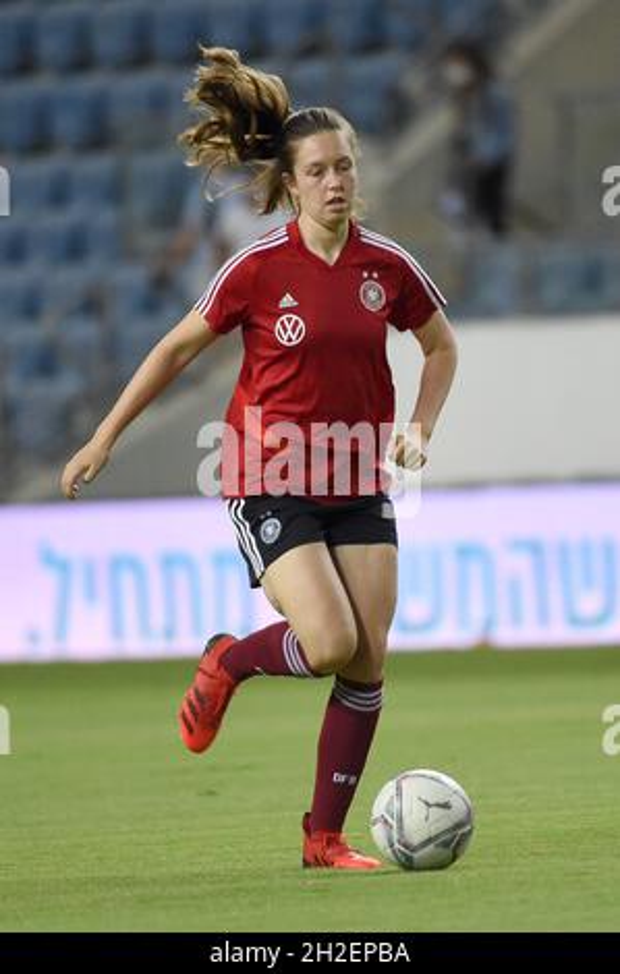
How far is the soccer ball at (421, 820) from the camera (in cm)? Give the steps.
Edge pixels: (369, 820), (474, 820)
True size ≈ 29.7 cm
Size in the image = 474 - 369 = 105 px
Focal length ≈ 2760 px
Distance from the camera = focal length · true size / size in the image = 2760 · 29.7 / 105 = 780.7 cm
